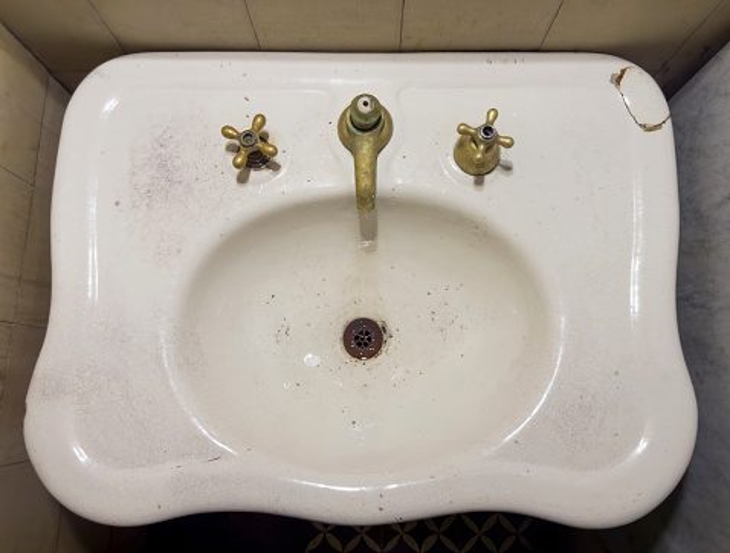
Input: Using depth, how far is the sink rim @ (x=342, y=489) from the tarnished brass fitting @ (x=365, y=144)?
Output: about 28.4 cm
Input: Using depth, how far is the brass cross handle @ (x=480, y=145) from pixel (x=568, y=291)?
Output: about 14.8 cm
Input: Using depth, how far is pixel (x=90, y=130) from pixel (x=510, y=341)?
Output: about 43.8 cm
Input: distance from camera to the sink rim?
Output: about 46.1 cm
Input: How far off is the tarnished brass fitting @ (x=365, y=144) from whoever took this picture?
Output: about 46.9 cm
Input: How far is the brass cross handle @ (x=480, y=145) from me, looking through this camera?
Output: about 47.9 cm
